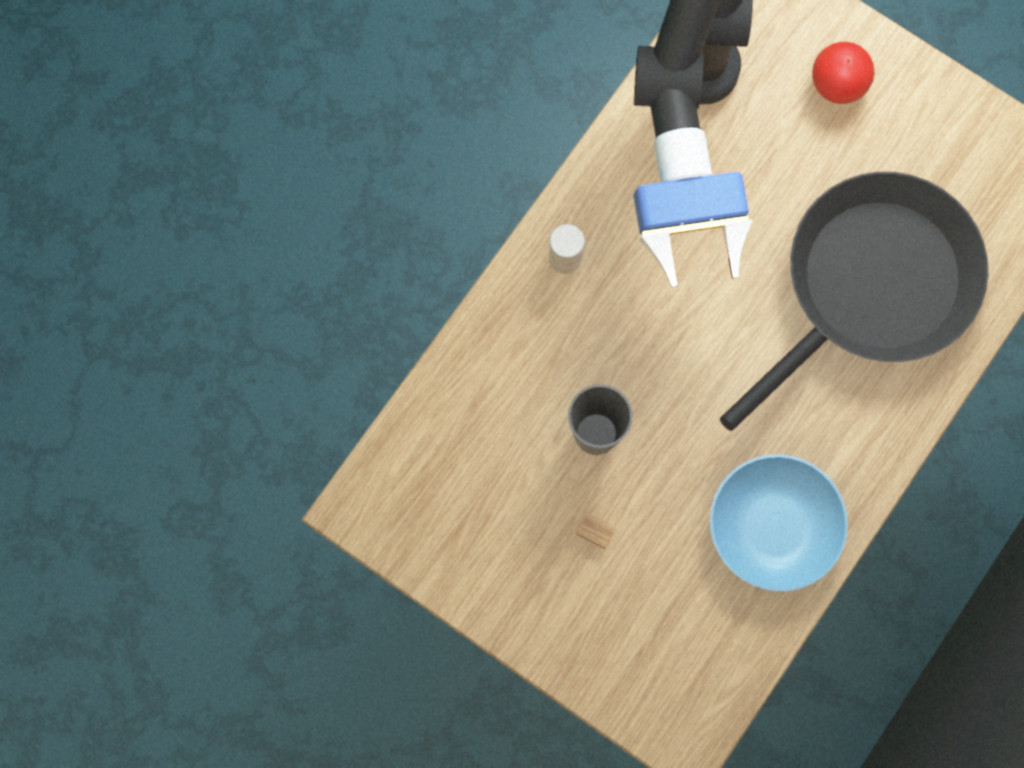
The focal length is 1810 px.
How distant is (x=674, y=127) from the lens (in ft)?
6.766

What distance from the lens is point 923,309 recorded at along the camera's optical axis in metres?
2.217

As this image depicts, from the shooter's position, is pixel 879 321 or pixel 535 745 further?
pixel 535 745

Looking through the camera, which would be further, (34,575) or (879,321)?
(34,575)

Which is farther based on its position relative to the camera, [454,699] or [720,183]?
[454,699]

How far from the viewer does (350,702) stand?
2.787 meters

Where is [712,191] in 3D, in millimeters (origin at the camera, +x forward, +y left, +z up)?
(2056, -228, 219)

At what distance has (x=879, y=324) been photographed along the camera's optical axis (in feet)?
7.262

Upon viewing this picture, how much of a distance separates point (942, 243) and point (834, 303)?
156mm

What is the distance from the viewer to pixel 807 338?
2.167 meters

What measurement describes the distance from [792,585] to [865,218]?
47.1 centimetres

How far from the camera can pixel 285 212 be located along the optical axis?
116.36 inches

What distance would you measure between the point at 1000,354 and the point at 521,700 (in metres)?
0.943

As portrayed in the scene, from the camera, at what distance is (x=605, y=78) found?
9.851 feet

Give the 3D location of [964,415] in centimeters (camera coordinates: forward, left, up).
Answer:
(287.9, -72.0, -5.0)

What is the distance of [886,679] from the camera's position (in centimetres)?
279.1

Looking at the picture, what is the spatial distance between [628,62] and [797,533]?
3.669 ft
